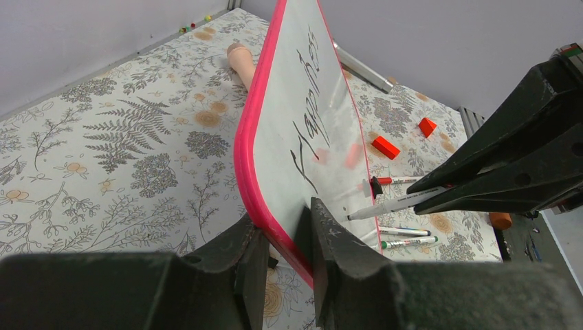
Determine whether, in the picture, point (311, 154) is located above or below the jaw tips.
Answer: above
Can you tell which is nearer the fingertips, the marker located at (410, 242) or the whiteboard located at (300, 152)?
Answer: whiteboard
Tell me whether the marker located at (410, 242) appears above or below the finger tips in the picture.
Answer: below
